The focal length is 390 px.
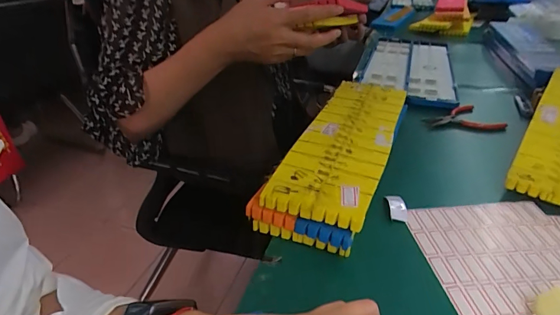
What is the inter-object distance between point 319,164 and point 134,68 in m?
0.37

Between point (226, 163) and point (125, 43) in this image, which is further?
point (226, 163)

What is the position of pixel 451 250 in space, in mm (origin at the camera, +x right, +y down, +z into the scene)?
(159, 86, 358)

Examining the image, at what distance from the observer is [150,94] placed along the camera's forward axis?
557mm

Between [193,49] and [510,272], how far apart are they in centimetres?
44.6

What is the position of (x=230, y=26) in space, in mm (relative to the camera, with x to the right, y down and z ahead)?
(-67, -176, 517)

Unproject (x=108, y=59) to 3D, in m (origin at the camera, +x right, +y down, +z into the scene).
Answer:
(-0.280, -0.161, 0.629)

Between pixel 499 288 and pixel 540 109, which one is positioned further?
pixel 540 109

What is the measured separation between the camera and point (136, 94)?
555 millimetres

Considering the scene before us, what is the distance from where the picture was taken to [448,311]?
301 mm

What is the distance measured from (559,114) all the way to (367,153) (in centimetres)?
30.2

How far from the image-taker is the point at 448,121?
60.7 centimetres

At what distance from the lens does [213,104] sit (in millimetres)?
767

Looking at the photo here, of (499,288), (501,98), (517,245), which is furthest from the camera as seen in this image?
(501,98)

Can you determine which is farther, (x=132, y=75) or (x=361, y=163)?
(x=132, y=75)

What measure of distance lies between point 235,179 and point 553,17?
3.544 ft

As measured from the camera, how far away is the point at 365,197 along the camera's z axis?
0.36 meters

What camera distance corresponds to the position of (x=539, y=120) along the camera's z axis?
521 millimetres

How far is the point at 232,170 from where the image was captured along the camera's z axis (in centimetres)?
68.9

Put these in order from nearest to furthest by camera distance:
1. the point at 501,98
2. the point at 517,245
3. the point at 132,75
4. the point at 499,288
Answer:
the point at 499,288 → the point at 517,245 → the point at 132,75 → the point at 501,98

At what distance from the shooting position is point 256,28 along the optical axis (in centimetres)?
53.0

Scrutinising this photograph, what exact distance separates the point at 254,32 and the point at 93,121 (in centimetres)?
27.9

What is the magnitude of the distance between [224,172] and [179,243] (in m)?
0.29
